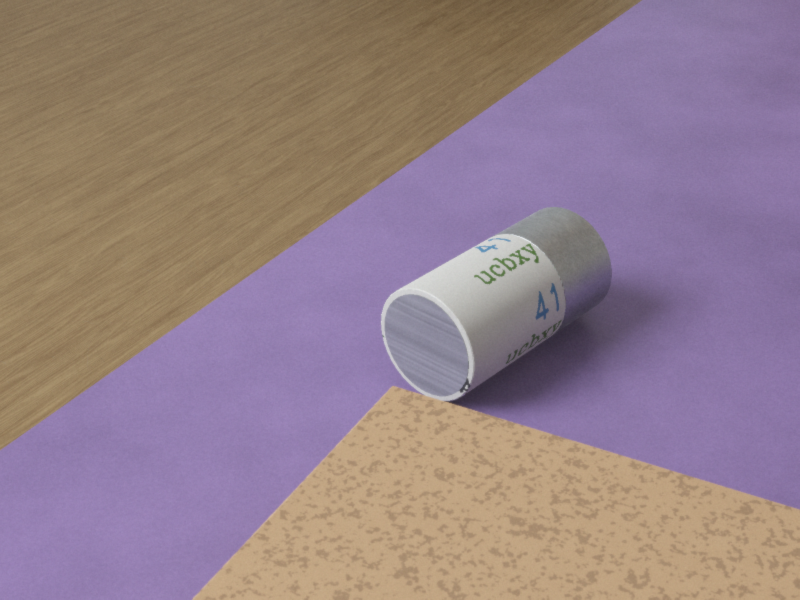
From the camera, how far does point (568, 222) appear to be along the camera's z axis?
0.289 meters

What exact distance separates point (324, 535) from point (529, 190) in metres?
0.178

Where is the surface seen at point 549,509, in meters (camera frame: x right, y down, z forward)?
(0.024, 0.034, 0.208)

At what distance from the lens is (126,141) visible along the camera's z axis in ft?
6.824

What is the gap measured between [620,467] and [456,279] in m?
0.064

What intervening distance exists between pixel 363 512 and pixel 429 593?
2.1cm

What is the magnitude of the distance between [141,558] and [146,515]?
1.2 centimetres

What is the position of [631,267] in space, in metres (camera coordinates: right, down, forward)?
(0.058, -0.008, 0.323)

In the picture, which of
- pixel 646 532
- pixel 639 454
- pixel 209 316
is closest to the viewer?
pixel 646 532

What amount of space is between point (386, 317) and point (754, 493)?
0.272ft

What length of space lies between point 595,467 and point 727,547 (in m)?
0.027

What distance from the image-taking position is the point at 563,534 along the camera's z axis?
0.203m

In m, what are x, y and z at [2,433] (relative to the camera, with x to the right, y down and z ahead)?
(-0.437, 0.147, 1.411)

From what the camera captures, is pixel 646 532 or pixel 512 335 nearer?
pixel 646 532

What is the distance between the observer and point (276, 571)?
196 millimetres

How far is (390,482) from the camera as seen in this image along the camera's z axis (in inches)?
8.43

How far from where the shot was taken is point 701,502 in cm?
20.9

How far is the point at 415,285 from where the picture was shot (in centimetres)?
26.6

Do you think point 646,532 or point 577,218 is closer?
point 646,532

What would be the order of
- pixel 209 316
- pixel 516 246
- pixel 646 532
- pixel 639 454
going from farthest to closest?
pixel 209 316, pixel 516 246, pixel 639 454, pixel 646 532

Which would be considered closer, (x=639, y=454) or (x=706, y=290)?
(x=639, y=454)

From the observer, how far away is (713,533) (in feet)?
0.666

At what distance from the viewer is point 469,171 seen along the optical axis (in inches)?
14.60
